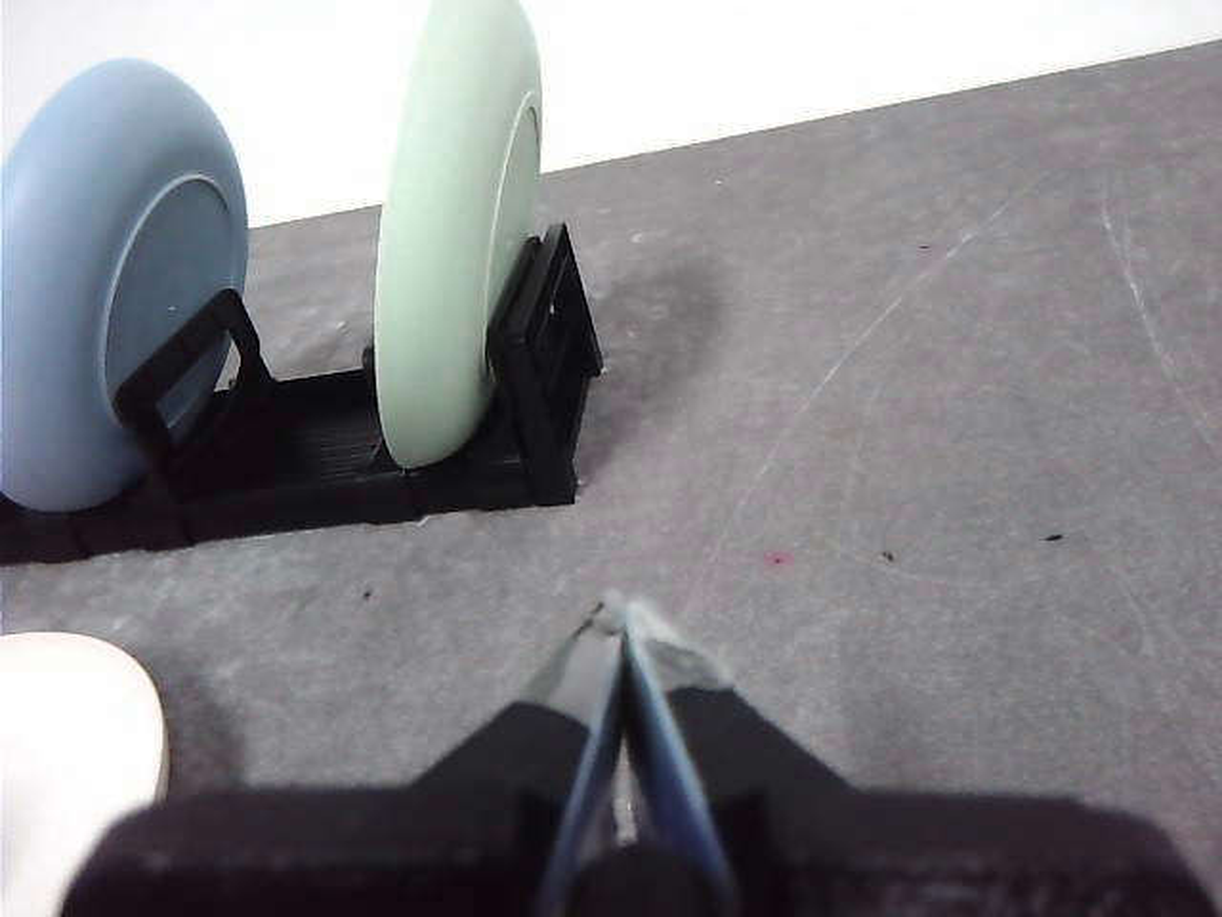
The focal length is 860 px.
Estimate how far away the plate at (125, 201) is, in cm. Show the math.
Real size ~ 17.6 cm
Opposite edges: (124, 60), (124, 488)
Size in the image = 488 - 60 = 428 px
Depth = focal length * real size / size in the image = 860 * 17.6 / 428 = 35.4 cm
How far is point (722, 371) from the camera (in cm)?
41.9
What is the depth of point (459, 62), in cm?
27.3
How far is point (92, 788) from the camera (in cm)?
27.0
